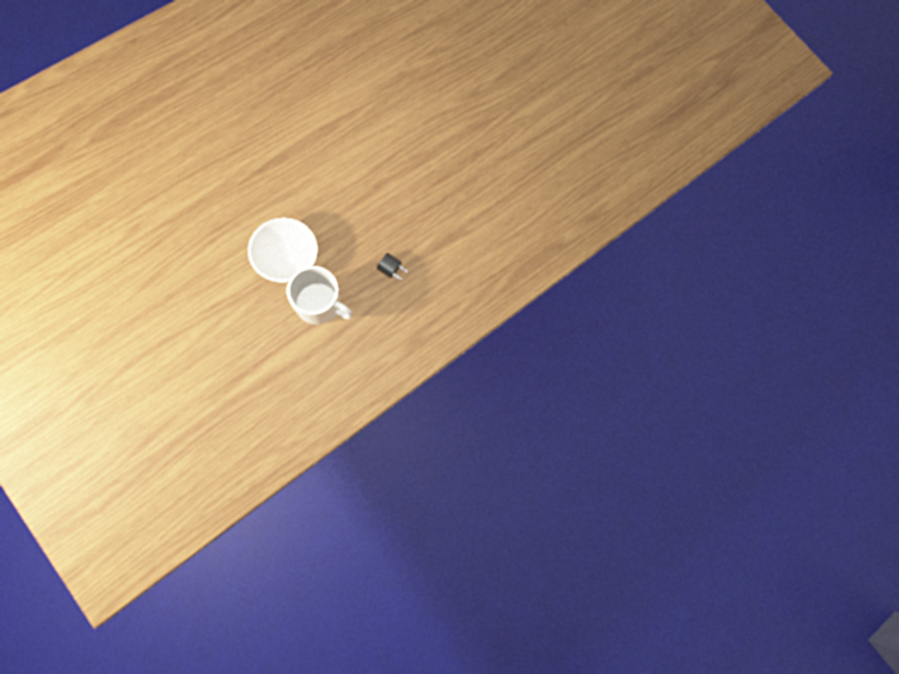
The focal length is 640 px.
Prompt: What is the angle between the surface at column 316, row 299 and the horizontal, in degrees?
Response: approx. 0°

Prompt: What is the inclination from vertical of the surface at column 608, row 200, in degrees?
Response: approx. 90°

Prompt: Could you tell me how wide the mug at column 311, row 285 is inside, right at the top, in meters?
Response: approx. 0.078 m

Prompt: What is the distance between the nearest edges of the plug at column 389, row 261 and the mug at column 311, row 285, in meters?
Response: approx. 0.084 m

